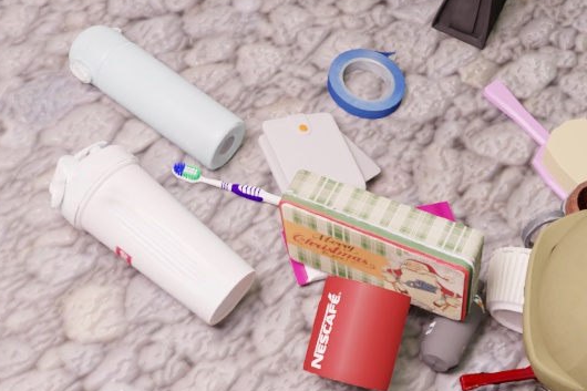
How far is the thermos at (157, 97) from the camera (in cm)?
112.1
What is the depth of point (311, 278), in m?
1.105
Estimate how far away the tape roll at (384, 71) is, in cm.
121.4
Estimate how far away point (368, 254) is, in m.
0.990
